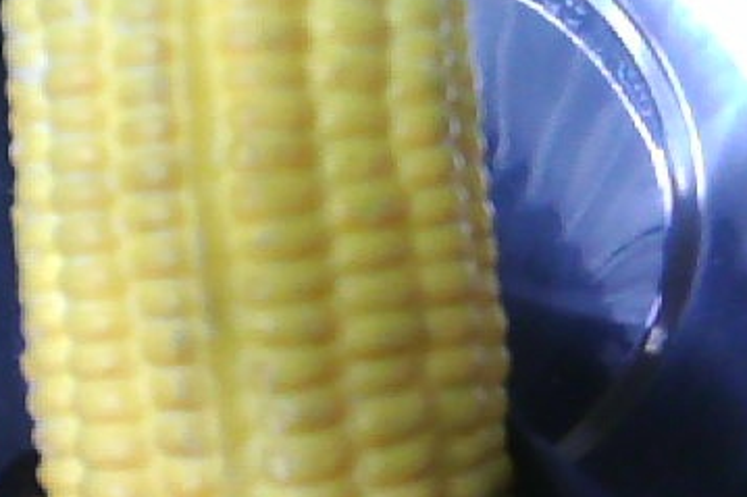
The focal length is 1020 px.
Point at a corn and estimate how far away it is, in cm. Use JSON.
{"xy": [265, 360], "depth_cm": 8.7}
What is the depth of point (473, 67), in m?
0.102
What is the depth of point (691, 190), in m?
0.191
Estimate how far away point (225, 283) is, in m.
0.088
